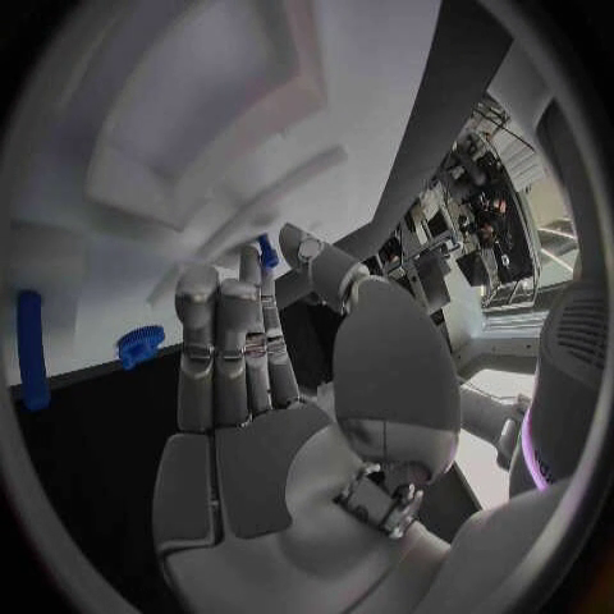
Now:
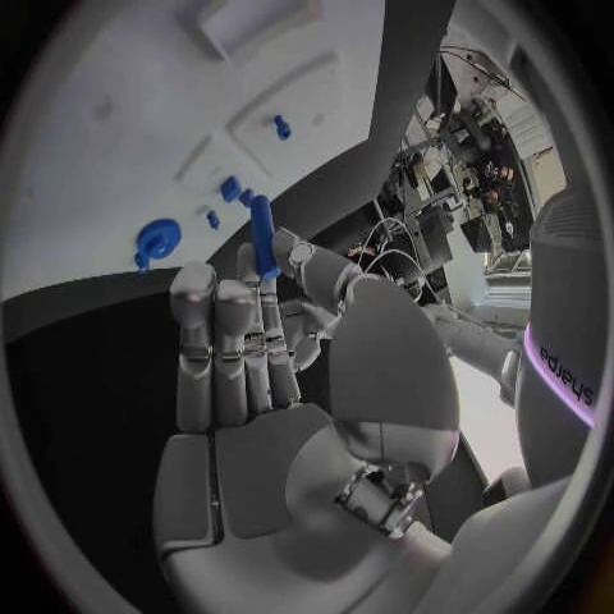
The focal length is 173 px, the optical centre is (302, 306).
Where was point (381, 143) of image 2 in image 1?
[386, 219]
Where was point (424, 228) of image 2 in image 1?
[421, 271]
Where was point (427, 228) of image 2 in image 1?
[425, 271]
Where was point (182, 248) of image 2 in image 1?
[169, 335]
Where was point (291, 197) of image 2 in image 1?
[285, 279]
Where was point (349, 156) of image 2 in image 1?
[351, 237]
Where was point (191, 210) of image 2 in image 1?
[174, 315]
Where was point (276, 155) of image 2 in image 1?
hidden
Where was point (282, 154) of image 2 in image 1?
hidden
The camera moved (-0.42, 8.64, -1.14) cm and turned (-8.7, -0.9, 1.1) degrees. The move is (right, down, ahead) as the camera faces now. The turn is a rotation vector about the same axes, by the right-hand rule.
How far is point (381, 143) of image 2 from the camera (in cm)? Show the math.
Same point in image 1: (386, 219)
Lens distortion: too large to triangulate
Depth by eye ≈ 25.4 cm
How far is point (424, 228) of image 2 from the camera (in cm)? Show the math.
Same point in image 1: (421, 271)
Lens distortion: too large to triangulate
Depth by eye ≈ 112.5 cm
